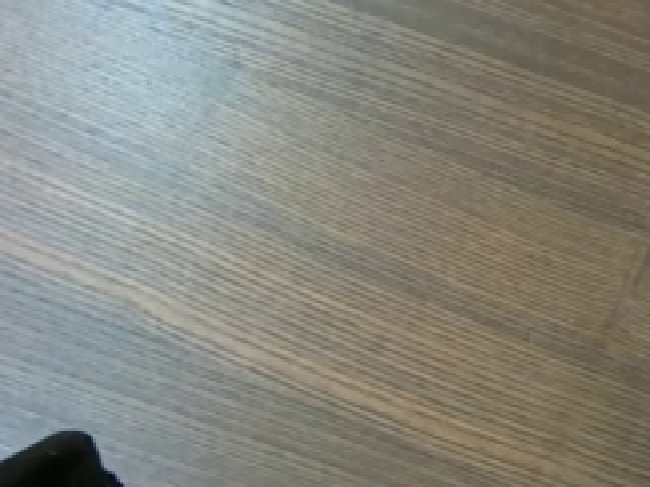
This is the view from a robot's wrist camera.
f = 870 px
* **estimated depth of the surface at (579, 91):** 30.6 cm.
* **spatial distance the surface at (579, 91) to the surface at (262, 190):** 12.1 cm.
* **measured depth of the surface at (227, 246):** 33.1 cm.
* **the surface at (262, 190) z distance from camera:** 32.7 cm.
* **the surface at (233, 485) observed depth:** 33.8 cm.
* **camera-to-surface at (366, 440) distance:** 32.9 cm.
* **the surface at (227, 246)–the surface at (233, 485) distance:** 8.7 cm.
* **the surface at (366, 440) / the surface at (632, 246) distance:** 12.2 cm.
